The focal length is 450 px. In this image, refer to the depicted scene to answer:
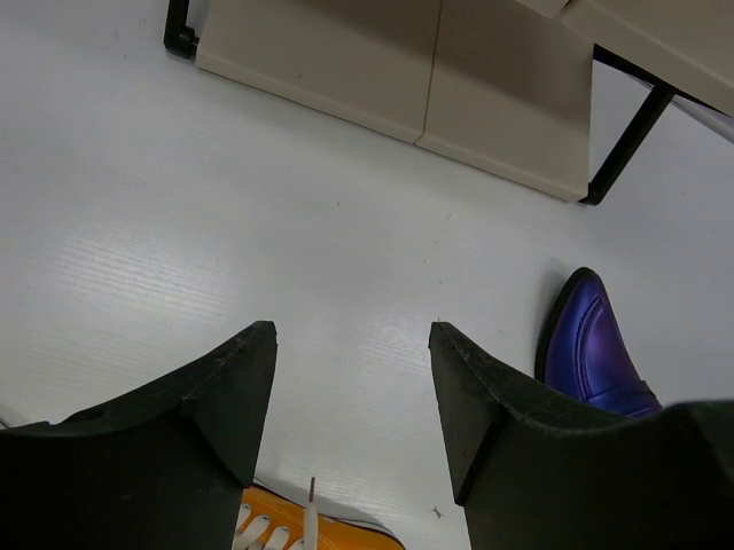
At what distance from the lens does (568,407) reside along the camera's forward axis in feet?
0.26

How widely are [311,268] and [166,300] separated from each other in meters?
0.13

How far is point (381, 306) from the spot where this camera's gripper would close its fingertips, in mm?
304

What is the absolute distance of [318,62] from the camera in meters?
0.43

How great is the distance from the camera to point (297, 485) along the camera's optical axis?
1.309 feet

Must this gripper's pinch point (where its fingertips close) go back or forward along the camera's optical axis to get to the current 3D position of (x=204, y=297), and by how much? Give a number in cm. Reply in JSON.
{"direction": "forward", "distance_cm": 24.4}

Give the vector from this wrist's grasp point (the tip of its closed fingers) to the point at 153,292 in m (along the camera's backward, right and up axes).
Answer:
(-0.229, -0.178, 0.007)

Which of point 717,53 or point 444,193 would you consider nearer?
point 717,53

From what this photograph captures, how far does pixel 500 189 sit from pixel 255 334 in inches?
18.01

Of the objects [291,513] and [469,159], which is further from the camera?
[469,159]

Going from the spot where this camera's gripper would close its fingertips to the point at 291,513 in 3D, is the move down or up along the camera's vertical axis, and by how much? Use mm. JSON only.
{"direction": "down", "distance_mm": 166}

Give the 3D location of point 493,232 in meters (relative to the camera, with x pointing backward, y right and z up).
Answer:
(-0.517, 0.142, 0.057)

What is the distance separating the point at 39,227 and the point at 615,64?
2.079 ft

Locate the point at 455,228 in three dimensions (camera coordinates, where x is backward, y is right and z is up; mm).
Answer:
(-499, 95, 59)

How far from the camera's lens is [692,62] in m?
0.32

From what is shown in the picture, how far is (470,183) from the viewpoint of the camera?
51.5 cm

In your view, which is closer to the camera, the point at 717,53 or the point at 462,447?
the point at 462,447

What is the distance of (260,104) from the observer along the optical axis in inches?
17.16

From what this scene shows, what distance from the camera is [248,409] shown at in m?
0.12

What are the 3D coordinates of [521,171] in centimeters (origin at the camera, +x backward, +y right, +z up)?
(-51.2, 17.3, 12.6)

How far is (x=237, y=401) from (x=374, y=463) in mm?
354

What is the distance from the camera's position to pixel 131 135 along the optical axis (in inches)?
15.33

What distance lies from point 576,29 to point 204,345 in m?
0.37

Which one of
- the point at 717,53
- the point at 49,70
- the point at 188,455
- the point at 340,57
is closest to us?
the point at 188,455

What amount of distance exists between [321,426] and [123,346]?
7.23 inches

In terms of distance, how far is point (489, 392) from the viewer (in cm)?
8.6

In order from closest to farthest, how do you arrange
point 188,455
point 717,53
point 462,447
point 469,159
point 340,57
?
point 188,455, point 462,447, point 717,53, point 340,57, point 469,159
